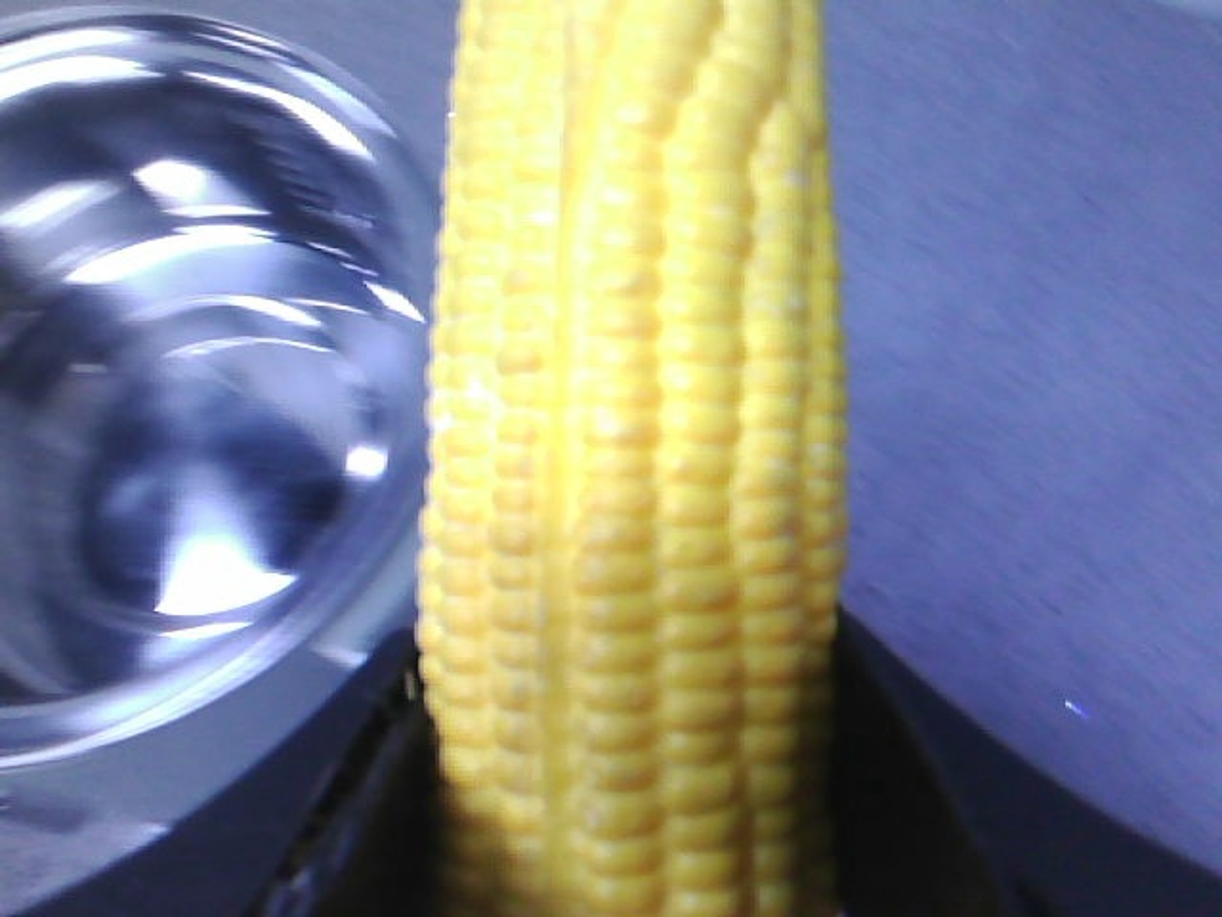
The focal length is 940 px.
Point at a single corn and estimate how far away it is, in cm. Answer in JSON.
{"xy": [631, 480], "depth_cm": 8.4}
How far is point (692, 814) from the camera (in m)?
0.08
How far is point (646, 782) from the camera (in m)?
0.08
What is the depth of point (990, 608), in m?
0.36
